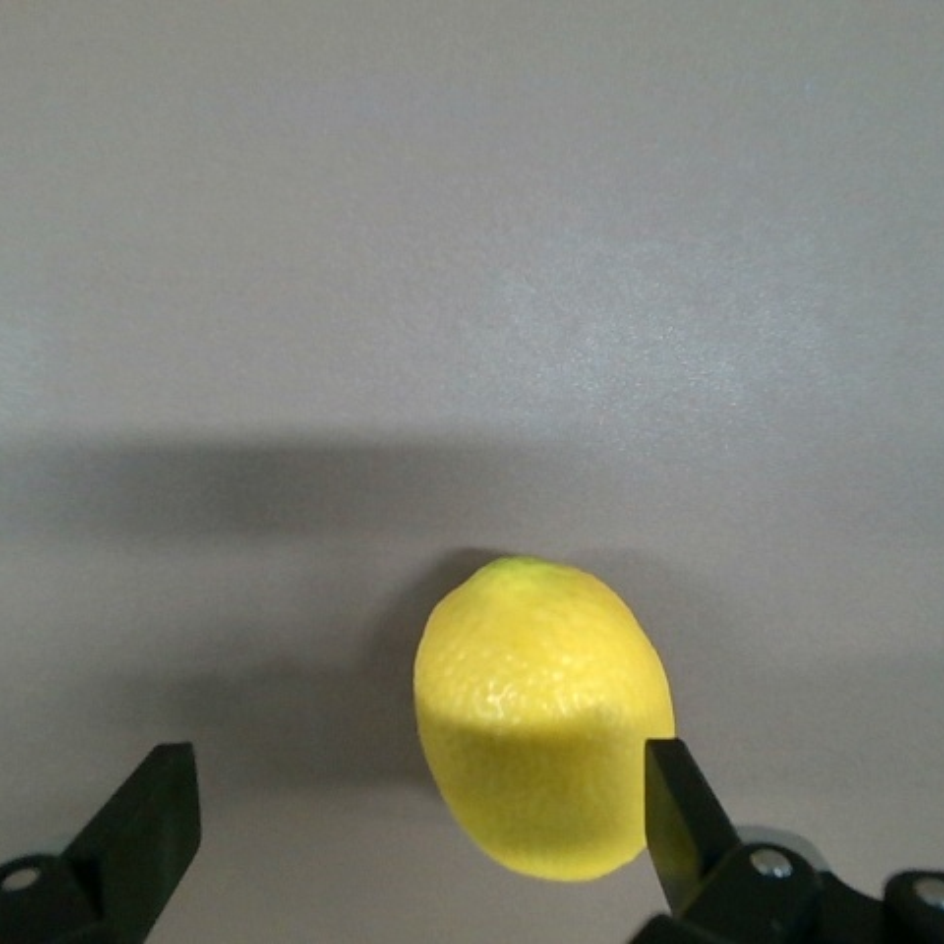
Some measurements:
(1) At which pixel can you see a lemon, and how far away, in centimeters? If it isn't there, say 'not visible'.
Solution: (543, 740), 17.0 cm
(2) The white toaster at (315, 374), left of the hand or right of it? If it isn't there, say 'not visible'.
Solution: not visible
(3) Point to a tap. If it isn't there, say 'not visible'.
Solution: not visible
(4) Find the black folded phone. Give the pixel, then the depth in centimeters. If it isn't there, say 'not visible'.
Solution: not visible
